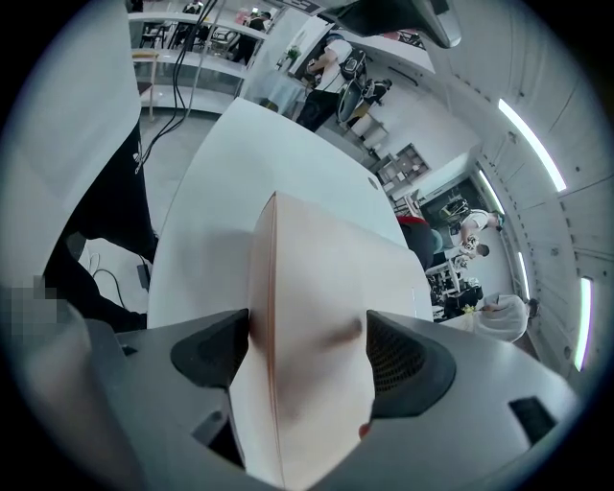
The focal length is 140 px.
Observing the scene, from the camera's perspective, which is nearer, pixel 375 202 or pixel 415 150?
pixel 375 202

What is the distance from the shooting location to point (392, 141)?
3079mm

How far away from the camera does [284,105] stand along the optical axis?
4.031 ft

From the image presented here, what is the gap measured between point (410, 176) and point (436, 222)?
259.6 cm

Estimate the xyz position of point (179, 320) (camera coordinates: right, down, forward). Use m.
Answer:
(-0.109, 0.070, 0.092)

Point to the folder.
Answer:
[316,287]

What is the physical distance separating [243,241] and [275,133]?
246 mm

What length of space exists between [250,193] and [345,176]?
0.275m

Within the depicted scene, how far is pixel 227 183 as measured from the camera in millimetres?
165

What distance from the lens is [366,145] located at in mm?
3379

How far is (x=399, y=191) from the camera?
3280 mm

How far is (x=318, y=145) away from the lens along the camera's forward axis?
0.341 m

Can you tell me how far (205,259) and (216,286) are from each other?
0.028 meters

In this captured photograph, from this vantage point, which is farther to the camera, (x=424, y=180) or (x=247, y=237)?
(x=424, y=180)

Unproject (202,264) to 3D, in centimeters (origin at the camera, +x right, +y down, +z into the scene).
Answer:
(-9.9, 2.3, 12.1)

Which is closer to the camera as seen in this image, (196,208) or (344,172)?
(196,208)

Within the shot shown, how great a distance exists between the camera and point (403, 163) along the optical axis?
9.916ft

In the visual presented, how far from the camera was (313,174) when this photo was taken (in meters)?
0.277
